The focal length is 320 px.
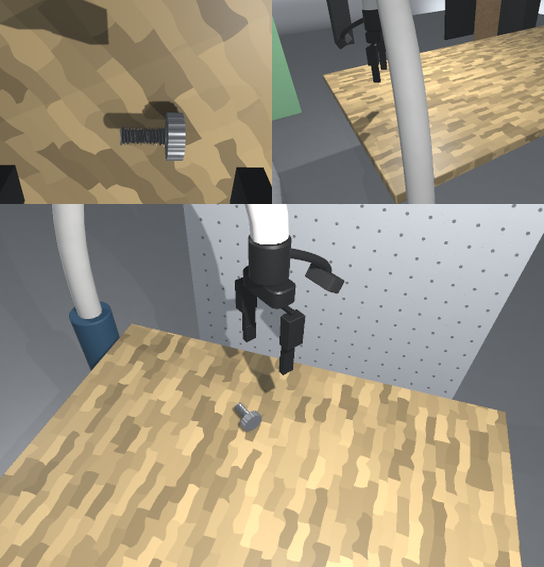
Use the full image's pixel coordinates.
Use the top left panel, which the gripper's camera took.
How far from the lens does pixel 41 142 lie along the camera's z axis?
285 millimetres

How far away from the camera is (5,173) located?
5.03 inches

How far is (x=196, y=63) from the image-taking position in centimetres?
24.4

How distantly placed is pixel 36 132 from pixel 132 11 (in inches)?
5.28

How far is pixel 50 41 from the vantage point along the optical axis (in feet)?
0.780

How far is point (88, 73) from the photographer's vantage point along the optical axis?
0.821 ft

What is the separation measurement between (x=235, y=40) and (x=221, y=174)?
5.26 inches

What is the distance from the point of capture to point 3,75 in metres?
0.253

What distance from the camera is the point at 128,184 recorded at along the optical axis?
309 mm

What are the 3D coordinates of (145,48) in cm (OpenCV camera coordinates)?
(0.7, -4.0, 23.9)

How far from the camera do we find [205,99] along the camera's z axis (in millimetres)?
260

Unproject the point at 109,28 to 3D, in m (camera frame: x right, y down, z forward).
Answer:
(-0.019, -0.053, 0.231)

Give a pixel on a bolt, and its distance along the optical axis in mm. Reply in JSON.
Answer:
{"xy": [161, 136], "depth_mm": 252}
